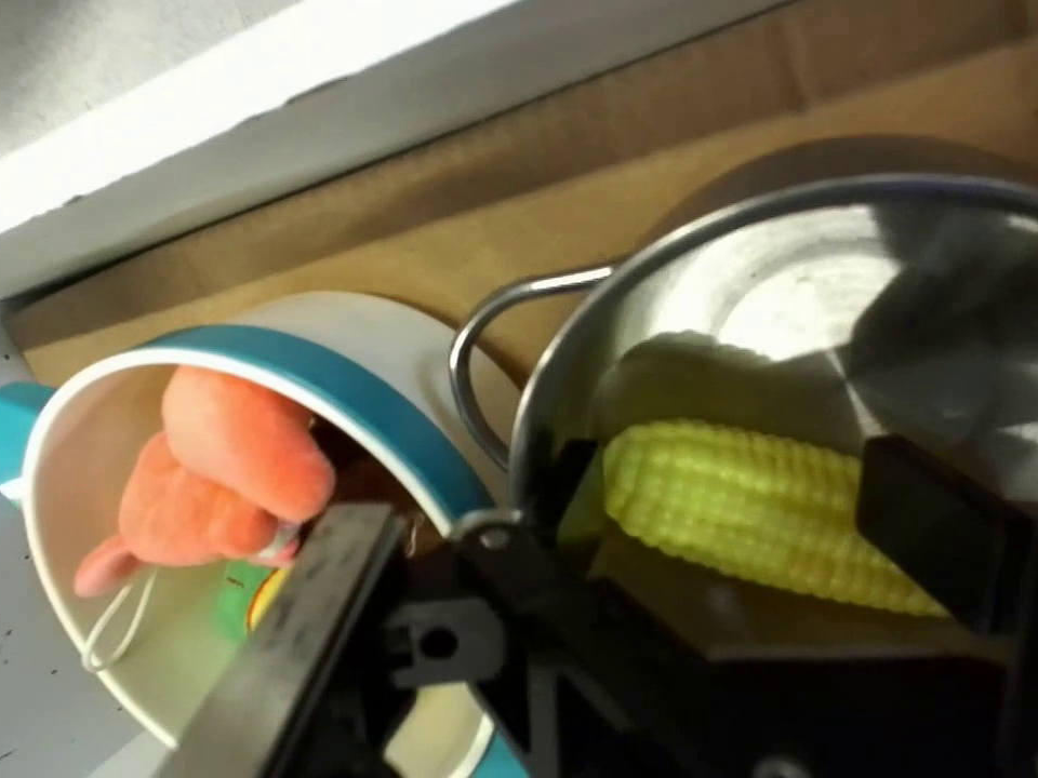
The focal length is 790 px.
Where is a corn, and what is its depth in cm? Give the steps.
Location: (764, 515)
Endpoints: (764, 586), (797, 442)
Size in pixels = √((797 - 764)² + (586 - 442)²) = 148 px
Physical size ≈ 3.0 cm
Depth = focal length · physical size / size in pixels = 790 · 3.0 / 148 = 16.0 cm
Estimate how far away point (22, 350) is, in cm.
25.6
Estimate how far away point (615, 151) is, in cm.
17.2
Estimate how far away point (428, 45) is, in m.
0.107
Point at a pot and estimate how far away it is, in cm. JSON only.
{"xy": [806, 307], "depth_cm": 16.2}
